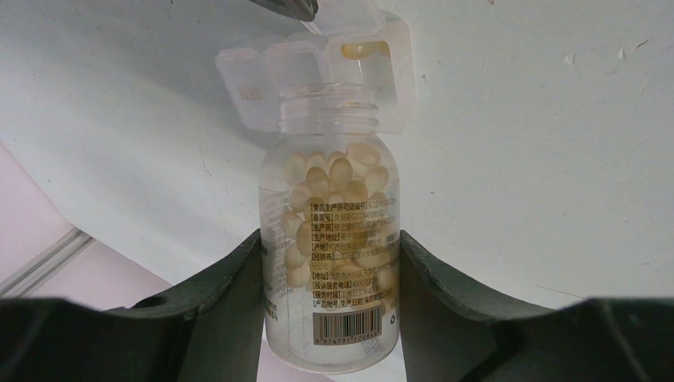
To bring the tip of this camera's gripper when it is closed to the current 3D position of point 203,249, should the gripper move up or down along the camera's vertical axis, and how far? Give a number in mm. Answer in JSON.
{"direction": "down", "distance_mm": 47}

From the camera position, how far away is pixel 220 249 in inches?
14.26

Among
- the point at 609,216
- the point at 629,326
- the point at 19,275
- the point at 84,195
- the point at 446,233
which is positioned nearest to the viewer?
the point at 629,326

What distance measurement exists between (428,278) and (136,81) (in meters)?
0.232

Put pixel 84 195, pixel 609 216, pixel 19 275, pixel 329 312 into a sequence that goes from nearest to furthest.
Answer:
pixel 329 312 → pixel 609 216 → pixel 84 195 → pixel 19 275

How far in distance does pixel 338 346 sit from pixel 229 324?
1.47 inches

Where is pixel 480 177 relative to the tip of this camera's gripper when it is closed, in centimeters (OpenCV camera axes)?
(6.6, -2.5, 0.7)

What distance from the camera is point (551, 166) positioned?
0.137 m

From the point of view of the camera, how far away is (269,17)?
0.150 metres

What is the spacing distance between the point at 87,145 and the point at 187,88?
0.677 ft

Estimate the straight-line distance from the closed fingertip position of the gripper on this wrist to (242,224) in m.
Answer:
0.171

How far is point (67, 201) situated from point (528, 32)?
0.633 meters

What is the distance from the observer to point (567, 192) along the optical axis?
142mm

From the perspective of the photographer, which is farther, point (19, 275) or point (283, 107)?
point (19, 275)

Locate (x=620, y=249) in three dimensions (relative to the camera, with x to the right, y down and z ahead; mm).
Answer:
(123, 25, 148)

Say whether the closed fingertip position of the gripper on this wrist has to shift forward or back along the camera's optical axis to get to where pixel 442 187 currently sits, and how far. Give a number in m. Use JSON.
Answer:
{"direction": "forward", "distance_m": 0.021}

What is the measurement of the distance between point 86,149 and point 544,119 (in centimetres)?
40.3

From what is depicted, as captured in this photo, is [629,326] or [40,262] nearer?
[629,326]

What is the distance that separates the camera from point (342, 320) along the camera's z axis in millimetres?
105

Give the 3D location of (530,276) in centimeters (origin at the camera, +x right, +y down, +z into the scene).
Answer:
(10.4, 4.6, 18.4)

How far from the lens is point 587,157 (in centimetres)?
12.9

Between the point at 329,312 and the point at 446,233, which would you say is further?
the point at 446,233

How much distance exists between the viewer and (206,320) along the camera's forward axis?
70 millimetres

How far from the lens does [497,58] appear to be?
0.394ft

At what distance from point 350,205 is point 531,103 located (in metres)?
0.079

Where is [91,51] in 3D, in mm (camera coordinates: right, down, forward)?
(-167, -95, 229)

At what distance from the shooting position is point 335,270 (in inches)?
4.11
